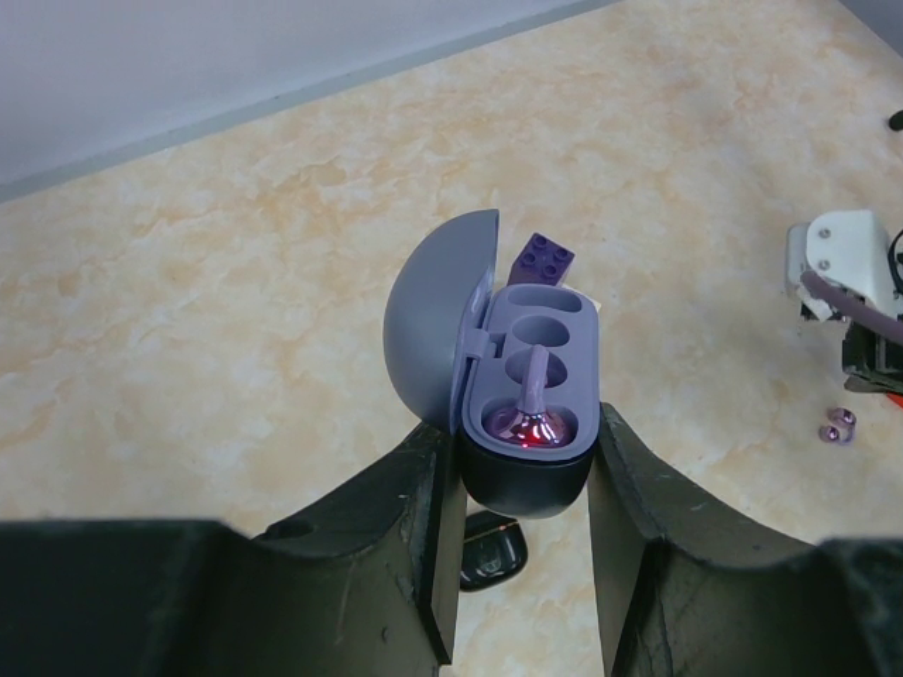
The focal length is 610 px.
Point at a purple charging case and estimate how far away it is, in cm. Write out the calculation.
Position in the image: (463, 332)
Endpoints: (419, 244), (587, 476)
Apparent span = √((587 − 419)² + (476 − 244)²) = 286 px
Physical span ≈ 5.7 cm
Distance from the camera = focal length × physical span / apparent span = 610 × 5.7 / 286 = 12.2 cm
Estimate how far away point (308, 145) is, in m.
0.514
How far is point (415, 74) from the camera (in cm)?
56.8
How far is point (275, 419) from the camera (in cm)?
41.0
